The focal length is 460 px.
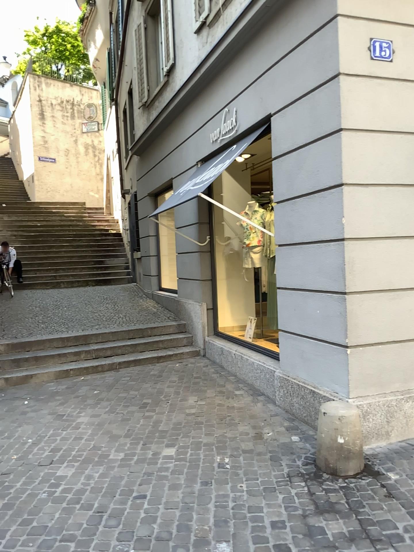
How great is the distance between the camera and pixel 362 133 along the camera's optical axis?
3.47 m

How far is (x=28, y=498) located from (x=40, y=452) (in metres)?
0.65

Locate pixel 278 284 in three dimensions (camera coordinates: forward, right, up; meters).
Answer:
(4.32, 0.66, -0.10)

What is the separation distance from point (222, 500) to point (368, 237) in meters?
2.14

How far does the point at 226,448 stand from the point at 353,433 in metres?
0.98

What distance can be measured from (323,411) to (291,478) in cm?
50

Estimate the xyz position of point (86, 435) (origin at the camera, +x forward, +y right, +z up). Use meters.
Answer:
(3.89, -1.03, -1.36)

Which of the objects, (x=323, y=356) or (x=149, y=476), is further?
(x=323, y=356)

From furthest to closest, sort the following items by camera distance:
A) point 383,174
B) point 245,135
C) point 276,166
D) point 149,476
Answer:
point 245,135
point 276,166
point 383,174
point 149,476

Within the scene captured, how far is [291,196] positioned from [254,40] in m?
1.69

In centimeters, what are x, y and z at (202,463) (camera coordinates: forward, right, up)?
(332, -4, -137)

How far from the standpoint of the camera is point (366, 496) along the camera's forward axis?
2.83 metres

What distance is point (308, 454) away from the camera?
339cm

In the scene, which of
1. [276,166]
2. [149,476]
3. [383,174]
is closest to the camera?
[149,476]

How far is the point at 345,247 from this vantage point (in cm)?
343

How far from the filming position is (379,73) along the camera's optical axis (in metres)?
3.50

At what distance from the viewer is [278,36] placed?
13.5ft

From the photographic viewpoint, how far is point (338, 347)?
355 cm

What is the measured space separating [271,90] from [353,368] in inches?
102

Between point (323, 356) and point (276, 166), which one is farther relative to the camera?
point (276, 166)

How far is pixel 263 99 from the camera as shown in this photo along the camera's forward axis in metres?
4.45

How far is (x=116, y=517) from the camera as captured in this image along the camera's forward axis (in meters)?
2.71
